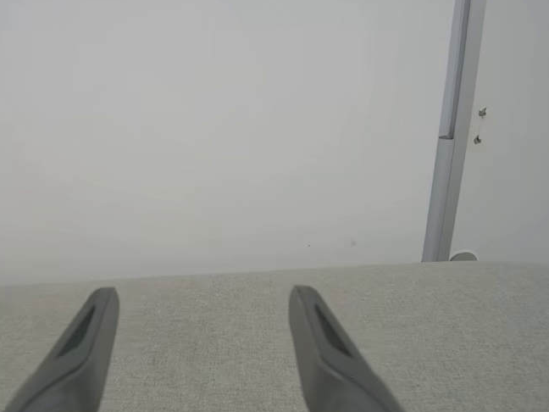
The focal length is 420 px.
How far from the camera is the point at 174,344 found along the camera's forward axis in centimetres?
34.4

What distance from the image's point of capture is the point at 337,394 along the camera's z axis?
79 mm

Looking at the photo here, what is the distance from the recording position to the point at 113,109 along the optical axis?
540 millimetres

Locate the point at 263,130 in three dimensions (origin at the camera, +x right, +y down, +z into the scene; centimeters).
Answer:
(-1.6, -10.2, 58.4)

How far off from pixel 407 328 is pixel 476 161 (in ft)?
1.267

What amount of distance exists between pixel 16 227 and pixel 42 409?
24.23 inches

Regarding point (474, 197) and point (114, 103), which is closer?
point (114, 103)

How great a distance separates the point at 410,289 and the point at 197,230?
0.308 metres

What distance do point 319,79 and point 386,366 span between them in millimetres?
375

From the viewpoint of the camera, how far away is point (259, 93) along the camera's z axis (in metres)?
0.565

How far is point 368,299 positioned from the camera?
1.387 ft

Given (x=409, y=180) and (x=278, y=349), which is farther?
(x=409, y=180)

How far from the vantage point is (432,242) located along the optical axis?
0.707 meters

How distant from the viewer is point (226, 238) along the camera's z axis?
2.087 feet

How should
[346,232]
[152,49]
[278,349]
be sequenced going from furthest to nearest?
1. [346,232]
2. [152,49]
3. [278,349]

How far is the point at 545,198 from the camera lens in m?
0.713

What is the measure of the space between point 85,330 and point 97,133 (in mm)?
519

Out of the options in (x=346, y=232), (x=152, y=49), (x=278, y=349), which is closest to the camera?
(x=278, y=349)

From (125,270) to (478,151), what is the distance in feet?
1.810

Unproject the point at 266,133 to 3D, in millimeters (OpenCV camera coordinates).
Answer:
(-12, -98, 587)

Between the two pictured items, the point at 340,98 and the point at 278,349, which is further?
the point at 340,98

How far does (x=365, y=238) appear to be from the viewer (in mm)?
671

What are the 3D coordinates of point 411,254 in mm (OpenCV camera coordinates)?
(206, 76, 691)
